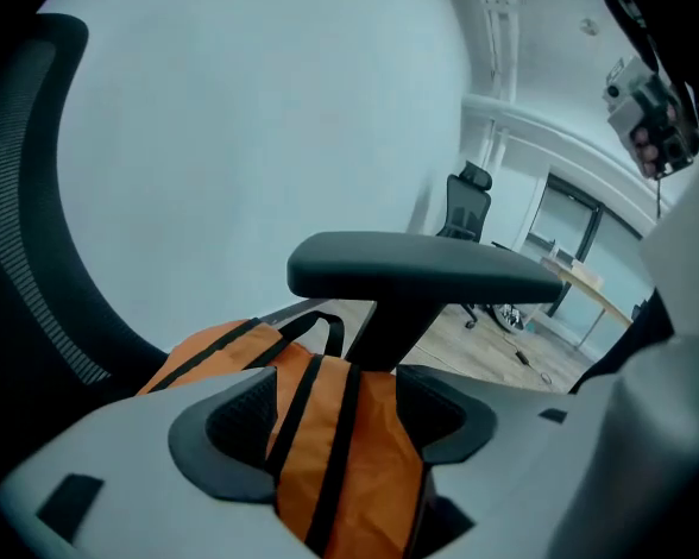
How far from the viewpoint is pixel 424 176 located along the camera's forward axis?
1319 millimetres

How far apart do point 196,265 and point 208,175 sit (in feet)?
0.860

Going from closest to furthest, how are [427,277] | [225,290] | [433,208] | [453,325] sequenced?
[427,277], [225,290], [453,325], [433,208]

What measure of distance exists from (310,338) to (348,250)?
2.663 ft

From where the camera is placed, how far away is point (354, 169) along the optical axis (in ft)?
2.445

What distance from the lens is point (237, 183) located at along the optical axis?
1.390 feet

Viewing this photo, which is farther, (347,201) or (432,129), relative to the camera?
(432,129)

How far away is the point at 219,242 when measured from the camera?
461 millimetres

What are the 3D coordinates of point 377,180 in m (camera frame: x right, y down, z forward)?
(0.156, -0.542, 0.903)

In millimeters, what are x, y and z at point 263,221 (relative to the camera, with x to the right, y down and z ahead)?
(-288, -195, 550)

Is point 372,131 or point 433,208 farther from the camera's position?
point 433,208

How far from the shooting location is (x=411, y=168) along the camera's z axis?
1.108 m

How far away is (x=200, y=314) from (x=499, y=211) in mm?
2699

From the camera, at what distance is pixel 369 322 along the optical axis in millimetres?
160

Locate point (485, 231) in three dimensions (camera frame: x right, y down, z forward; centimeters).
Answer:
(160.0, -55.9, 180.4)

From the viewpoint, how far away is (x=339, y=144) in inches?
24.13

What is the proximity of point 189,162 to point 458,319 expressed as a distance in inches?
67.01

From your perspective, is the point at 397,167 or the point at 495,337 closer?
the point at 397,167

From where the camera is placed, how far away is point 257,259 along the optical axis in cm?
60.1

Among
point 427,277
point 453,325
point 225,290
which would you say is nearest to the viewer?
point 427,277

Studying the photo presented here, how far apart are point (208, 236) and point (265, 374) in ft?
1.776

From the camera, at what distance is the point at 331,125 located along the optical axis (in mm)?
539

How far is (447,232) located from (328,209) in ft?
3.189
